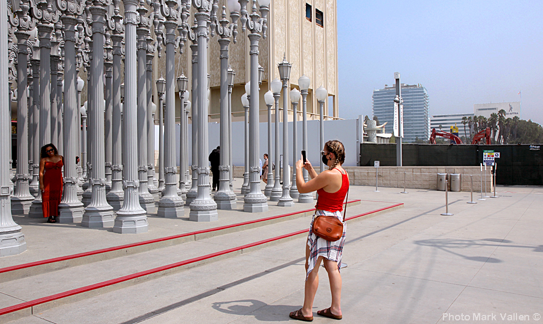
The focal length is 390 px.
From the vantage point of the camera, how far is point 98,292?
195 inches

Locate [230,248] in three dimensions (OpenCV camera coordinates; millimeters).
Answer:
(-766, 1593, 7277)

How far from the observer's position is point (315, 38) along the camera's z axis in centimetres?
3872

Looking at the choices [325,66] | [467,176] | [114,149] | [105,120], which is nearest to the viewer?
[114,149]

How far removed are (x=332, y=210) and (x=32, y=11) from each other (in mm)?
9548

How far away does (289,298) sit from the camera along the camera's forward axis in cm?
482

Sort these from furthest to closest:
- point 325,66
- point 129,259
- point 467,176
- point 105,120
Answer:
point 325,66, point 467,176, point 105,120, point 129,259

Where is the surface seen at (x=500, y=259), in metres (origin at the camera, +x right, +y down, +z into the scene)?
(3.98, 1.68, 6.82)

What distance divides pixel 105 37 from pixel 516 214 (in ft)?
51.0

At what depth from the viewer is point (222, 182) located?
461 inches

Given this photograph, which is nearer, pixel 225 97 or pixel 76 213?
pixel 76 213

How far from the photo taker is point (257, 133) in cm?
1188

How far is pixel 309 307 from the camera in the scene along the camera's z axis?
4027 millimetres

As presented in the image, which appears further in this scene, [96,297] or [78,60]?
[78,60]

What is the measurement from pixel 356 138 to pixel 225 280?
77.1 feet

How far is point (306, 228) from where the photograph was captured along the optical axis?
9.52 m

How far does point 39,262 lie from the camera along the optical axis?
5.54 metres

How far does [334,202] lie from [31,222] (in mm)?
8238

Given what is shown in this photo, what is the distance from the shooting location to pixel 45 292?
4746mm

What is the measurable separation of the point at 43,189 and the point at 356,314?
7.59m

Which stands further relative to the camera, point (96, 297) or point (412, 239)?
point (412, 239)

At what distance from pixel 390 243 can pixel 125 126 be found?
6.07 metres

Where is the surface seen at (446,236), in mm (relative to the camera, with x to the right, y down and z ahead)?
(3976, 1696, 8938)
